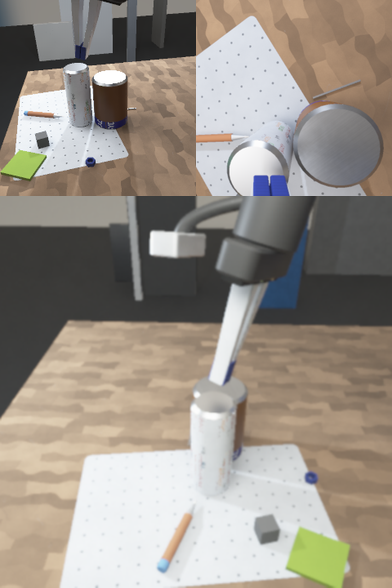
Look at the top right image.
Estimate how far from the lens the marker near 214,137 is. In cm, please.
27.5 cm from the camera.

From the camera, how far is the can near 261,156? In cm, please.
Approximately 15.0 cm.

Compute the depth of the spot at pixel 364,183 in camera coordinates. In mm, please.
281 mm from the camera.

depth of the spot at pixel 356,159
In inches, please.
Approximately 6.7 in.

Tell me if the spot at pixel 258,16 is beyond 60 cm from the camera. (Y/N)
N

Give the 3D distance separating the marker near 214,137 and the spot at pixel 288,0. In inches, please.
I get 9.0 in.

